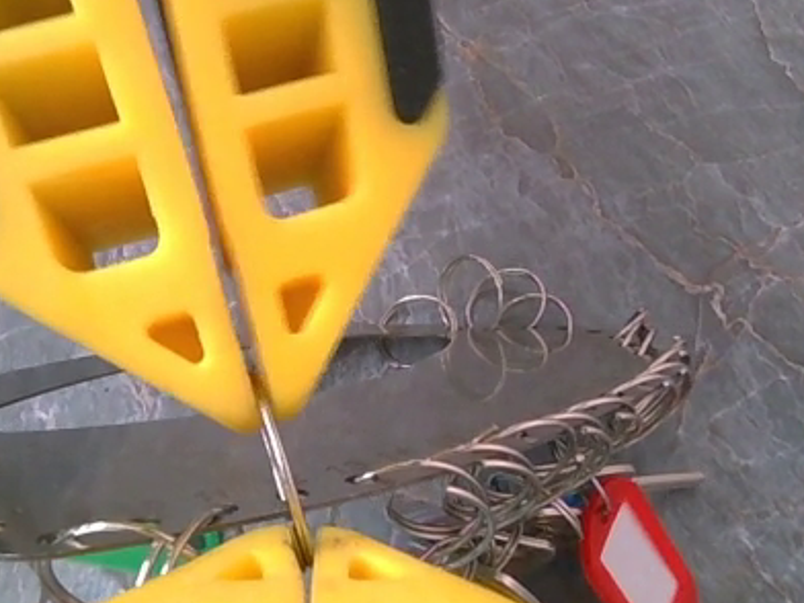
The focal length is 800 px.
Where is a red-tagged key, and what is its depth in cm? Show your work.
Position in the image: (638, 560)
Edges: (600, 598), (680, 551)
Apparent size = √((680 - 600)² + (598 - 551)²) = 93 px
Actual size ≈ 1.9 cm
Distance from the camera = focal length · actual size / apparent size = 800 · 1.9 / 93 = 16.3 cm
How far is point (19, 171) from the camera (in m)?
0.075
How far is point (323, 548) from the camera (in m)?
0.084
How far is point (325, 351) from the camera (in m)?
0.086
